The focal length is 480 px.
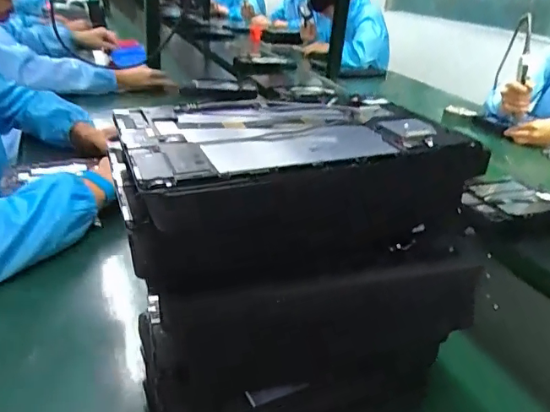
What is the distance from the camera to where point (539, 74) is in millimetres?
1635

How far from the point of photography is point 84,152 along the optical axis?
107.3cm

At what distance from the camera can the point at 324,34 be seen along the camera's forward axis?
2.43 meters

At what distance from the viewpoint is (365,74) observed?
2358mm

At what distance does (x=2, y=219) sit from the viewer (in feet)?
2.05

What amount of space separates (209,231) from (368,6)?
2.71 metres

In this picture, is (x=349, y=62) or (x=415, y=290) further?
(x=349, y=62)

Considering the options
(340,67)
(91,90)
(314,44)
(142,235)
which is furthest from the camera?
(314,44)

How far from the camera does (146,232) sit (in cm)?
28.0

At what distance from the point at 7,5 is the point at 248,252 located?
31.13 inches

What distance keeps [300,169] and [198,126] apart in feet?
0.37

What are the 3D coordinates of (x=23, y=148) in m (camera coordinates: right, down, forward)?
(-0.625, -0.144, 1.211)

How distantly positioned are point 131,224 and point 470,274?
0.840ft

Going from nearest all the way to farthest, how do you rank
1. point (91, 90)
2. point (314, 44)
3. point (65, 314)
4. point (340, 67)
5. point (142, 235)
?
1. point (142, 235)
2. point (65, 314)
3. point (91, 90)
4. point (340, 67)
5. point (314, 44)

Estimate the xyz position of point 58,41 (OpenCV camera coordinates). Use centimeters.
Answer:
(-115.2, -87.7, 259.0)

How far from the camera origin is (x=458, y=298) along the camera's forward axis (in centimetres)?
38.2

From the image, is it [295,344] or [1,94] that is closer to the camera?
[295,344]

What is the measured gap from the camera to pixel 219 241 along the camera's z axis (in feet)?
0.96

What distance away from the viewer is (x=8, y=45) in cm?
161.6

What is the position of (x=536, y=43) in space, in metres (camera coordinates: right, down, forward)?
(0.877, -0.546, 1.562)

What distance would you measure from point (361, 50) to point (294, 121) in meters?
2.27

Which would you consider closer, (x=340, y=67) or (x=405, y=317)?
(x=405, y=317)
